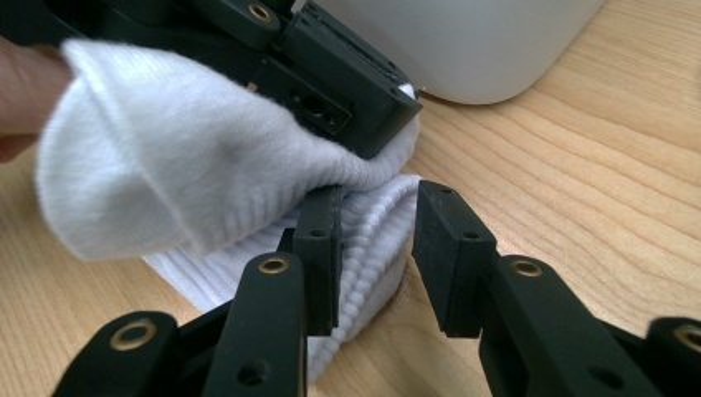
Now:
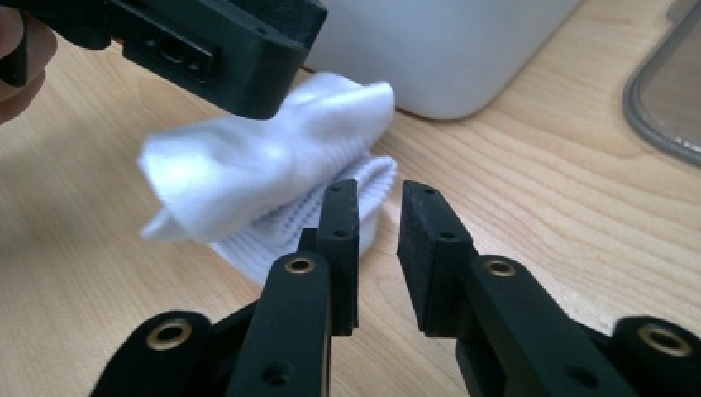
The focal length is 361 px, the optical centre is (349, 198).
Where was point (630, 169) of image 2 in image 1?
out of view
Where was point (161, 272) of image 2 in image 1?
[103, 307]
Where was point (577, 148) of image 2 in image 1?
[655, 144]
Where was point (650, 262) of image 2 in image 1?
out of view
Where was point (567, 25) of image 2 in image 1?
out of view
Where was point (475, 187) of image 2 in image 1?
[518, 197]
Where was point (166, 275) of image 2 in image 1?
[110, 312]
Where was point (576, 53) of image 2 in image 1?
[644, 17]
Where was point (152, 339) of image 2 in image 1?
on the gripper
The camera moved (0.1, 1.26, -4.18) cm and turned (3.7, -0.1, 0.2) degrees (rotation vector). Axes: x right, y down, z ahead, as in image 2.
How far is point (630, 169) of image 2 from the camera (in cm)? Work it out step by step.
Match in image 1: out of view, so can't triangulate
Estimated depth: about 16.0 cm
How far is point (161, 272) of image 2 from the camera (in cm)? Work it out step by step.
Match in image 1: (103, 307)
Lens distortion: small
With the camera's turn undone = (103, 307) rotated by (-3.7, 0.1, -0.2) degrees = (99, 334)
Parallax in x = 99 - 161 = -62 px
Pixels from centre = 99 - 349 = -250 px
Depth = (focal length * move right - pixels from centre * move ahead) / parallax = (361 * 0.1 - (-250) * (-4.18)) / (-62) = (36.1 - 1045) / (-62) = -1008.9 / (-62) = 16.3 cm
